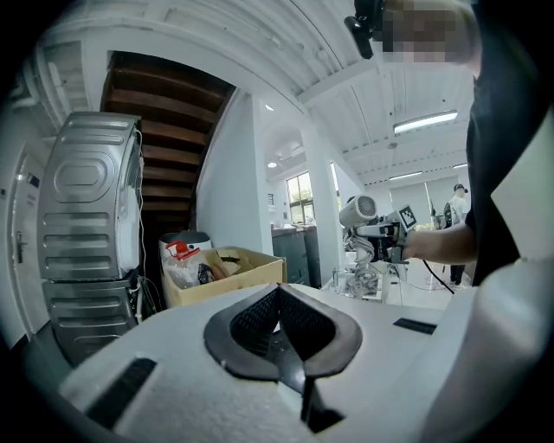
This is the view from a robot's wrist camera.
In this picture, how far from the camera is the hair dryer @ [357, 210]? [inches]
12.1 inches
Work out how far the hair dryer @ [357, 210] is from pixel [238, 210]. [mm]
955 millimetres
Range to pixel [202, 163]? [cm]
146.1 centimetres
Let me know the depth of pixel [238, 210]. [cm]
109.6 centimetres
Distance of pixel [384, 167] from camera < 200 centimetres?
No
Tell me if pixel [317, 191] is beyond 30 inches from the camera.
Yes
